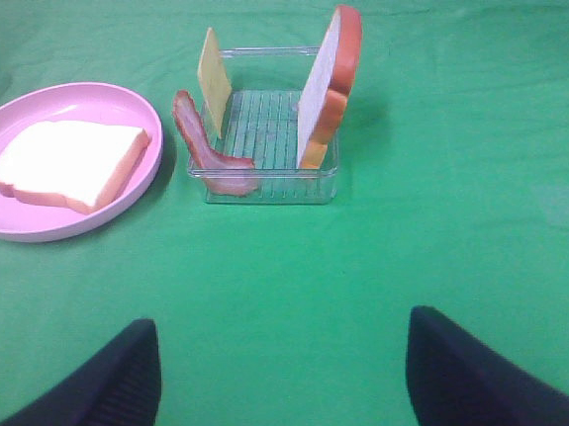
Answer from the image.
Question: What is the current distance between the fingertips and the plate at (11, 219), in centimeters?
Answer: I'd put it at 42.4 centimeters.

